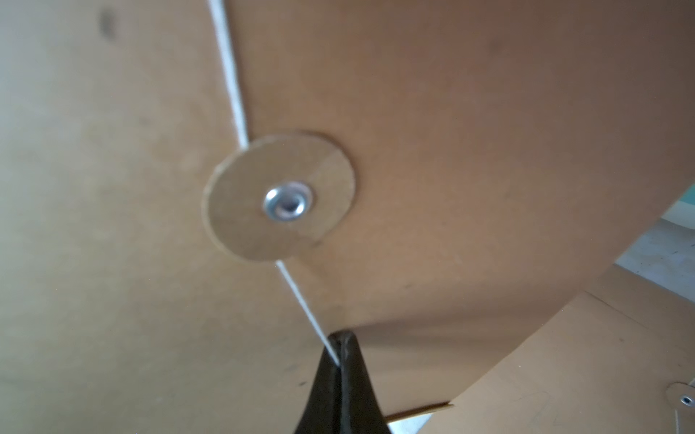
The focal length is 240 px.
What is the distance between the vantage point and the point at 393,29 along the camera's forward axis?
0.038 metres

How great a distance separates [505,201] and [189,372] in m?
0.112

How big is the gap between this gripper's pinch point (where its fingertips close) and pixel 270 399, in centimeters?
4.7

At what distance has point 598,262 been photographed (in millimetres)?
117

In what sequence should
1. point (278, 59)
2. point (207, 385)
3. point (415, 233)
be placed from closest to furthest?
point (278, 59) → point (415, 233) → point (207, 385)

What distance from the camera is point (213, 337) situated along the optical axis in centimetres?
7.3

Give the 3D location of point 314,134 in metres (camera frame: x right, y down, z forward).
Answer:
(-0.005, -0.013, 0.044)

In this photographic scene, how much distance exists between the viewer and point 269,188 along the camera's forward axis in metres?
0.048

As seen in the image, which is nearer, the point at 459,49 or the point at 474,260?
the point at 459,49

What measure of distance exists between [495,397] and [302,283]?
0.341 metres

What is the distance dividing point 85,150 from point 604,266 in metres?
0.193

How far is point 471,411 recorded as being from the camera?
0.287 meters

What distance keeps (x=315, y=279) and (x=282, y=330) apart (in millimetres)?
24

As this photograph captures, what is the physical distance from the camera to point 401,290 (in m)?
0.085

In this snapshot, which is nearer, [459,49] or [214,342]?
[459,49]

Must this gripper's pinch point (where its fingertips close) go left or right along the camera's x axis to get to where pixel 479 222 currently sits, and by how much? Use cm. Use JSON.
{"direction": "right", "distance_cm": 4.2}

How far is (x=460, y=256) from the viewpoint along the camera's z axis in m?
0.082

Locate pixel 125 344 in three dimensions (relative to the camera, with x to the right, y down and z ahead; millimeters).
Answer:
(-56, 33, 64)

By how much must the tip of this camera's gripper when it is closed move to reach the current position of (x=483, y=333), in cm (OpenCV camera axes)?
(7.8, 1.3, 3.7)

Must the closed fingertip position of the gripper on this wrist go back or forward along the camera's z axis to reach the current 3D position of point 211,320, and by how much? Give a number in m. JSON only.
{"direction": "back", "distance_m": 0.027}

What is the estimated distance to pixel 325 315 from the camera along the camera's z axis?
8.1cm

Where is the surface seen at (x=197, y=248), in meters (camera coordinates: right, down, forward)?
(-0.030, 0.008, 0.052)

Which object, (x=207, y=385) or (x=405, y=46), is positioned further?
(x=207, y=385)

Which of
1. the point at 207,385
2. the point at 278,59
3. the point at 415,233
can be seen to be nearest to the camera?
the point at 278,59

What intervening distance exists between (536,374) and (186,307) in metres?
0.366

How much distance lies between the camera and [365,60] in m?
0.040

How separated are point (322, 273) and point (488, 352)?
0.148 metres
